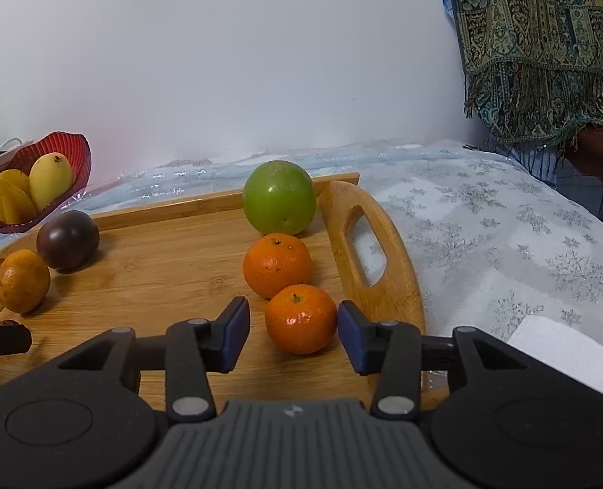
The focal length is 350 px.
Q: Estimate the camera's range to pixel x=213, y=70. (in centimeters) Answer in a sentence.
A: Pixel x=213, y=70 is at a depth of 58.3 centimeters.
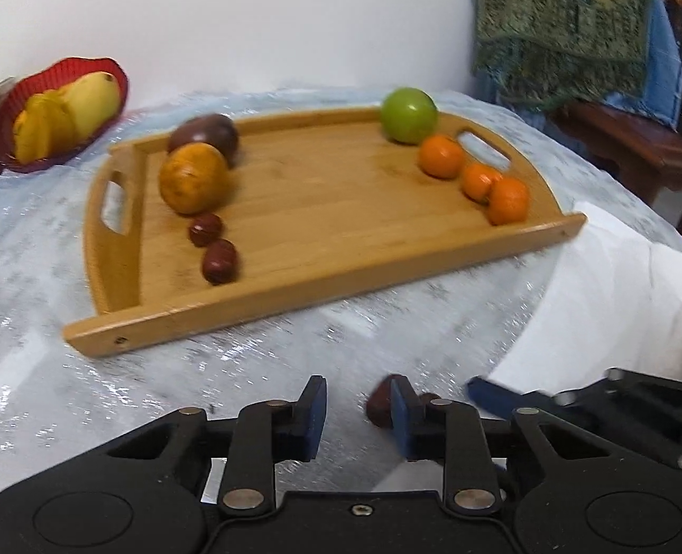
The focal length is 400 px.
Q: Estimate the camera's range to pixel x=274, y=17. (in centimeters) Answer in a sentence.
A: Pixel x=274, y=17 is at a depth of 60.5 centimeters.
